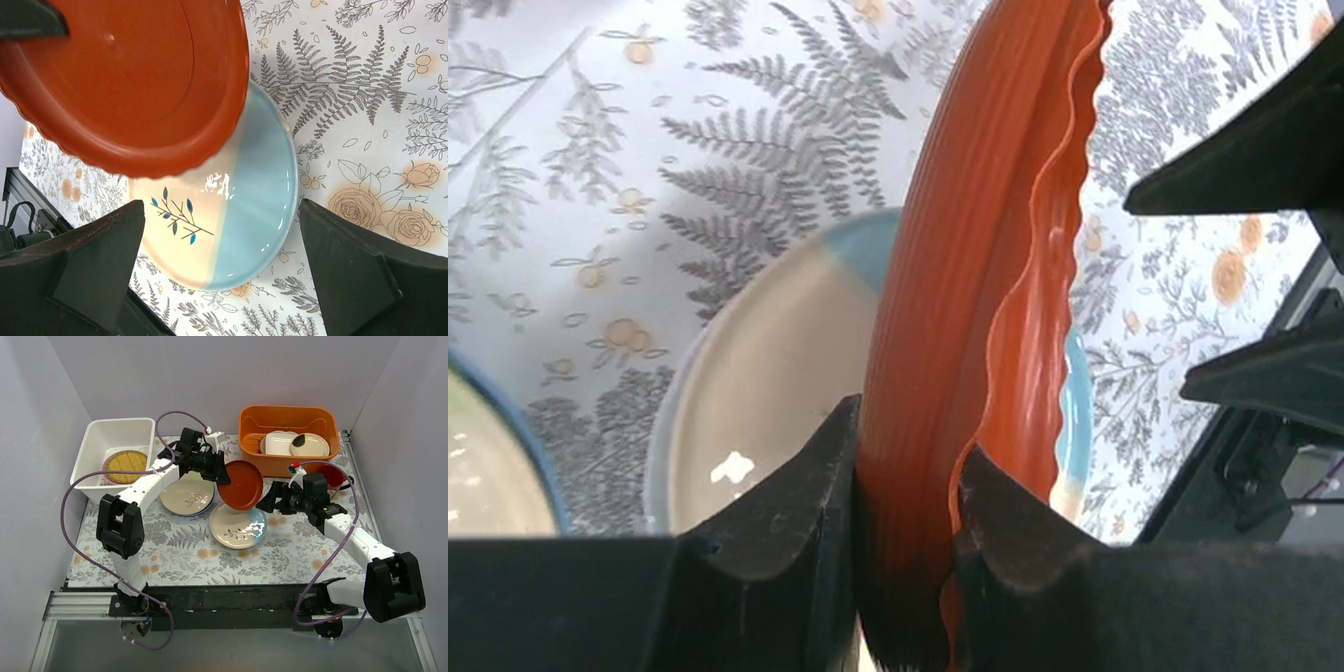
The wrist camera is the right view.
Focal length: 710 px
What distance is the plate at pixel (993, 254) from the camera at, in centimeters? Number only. 9.8
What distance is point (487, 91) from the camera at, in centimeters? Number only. 24.6
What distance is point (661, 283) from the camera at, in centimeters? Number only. 28.4
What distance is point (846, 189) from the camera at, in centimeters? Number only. 32.6
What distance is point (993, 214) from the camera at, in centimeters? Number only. 9.9
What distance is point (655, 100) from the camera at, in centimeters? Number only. 27.7
